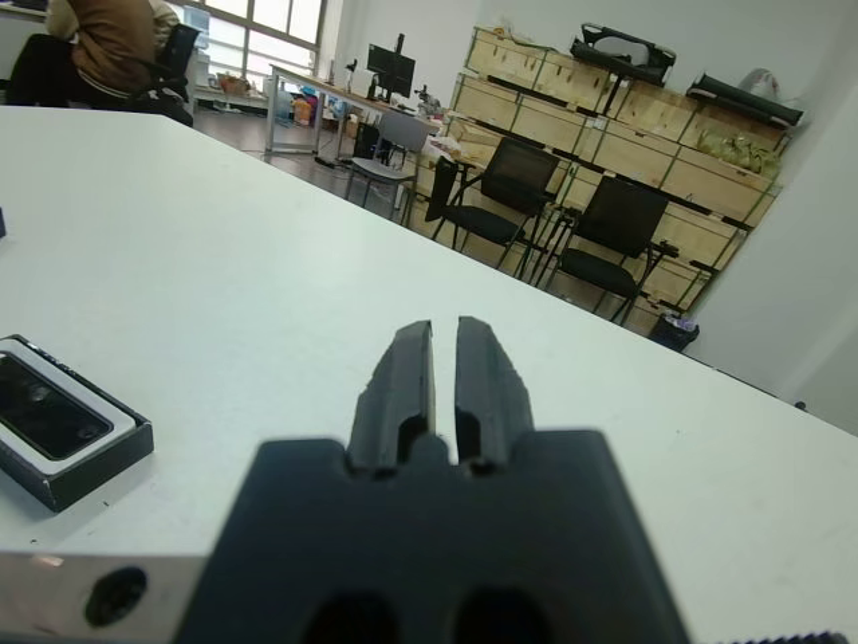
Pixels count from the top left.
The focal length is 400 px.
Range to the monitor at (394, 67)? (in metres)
3.133 metres
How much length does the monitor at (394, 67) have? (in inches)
14.5 inches
